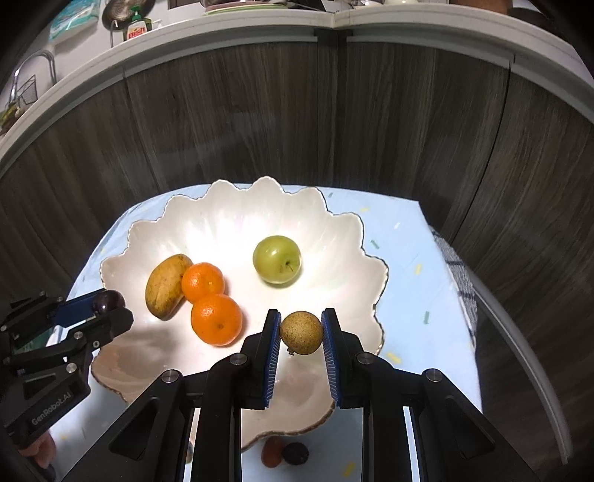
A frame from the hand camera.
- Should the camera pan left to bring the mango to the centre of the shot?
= yes
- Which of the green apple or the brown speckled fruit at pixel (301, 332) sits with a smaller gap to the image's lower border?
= the brown speckled fruit
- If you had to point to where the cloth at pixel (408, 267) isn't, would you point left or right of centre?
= left
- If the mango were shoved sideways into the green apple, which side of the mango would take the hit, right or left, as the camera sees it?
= right
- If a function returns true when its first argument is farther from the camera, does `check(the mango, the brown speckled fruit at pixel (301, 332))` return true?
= yes
